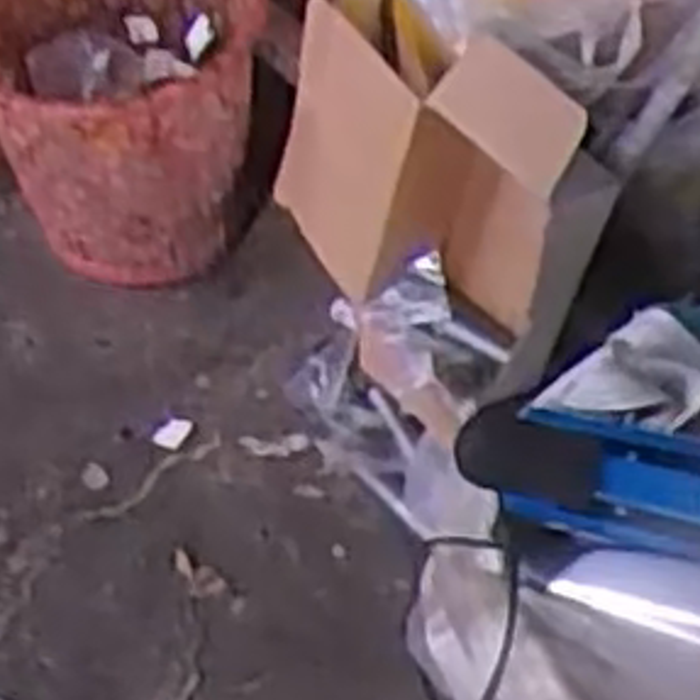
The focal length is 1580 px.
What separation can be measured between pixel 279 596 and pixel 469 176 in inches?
15.11

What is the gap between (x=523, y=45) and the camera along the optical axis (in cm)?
124.7

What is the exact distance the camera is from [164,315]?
1.499m

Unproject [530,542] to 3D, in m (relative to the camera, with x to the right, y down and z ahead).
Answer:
(0.104, 0.110, 0.896)

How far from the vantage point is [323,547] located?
4.471 feet

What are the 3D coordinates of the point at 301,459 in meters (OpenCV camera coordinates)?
(-0.043, 0.098, 1.404)

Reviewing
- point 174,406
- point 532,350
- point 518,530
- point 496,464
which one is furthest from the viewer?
point 174,406

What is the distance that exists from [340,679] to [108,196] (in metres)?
0.480

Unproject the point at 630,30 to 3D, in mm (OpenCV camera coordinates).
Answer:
(219, -249, 1243)

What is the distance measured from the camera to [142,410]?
1.433m

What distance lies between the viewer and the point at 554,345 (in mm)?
1310

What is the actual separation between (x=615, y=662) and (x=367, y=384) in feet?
1.953

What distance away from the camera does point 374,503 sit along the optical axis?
53.83 inches

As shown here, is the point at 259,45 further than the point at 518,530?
Yes

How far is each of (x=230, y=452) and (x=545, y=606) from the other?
59.6 cm

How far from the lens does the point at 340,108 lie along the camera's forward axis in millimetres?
1368

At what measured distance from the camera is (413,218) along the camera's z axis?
1349mm

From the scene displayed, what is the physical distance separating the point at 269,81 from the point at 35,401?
1.223ft

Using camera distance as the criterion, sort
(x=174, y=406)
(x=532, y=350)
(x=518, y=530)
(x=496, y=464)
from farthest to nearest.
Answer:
1. (x=174, y=406)
2. (x=532, y=350)
3. (x=518, y=530)
4. (x=496, y=464)

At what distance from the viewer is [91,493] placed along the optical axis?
1382 mm

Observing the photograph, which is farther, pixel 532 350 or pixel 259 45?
pixel 259 45

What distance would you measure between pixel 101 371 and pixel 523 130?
49.1cm

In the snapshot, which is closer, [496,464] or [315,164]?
[496,464]
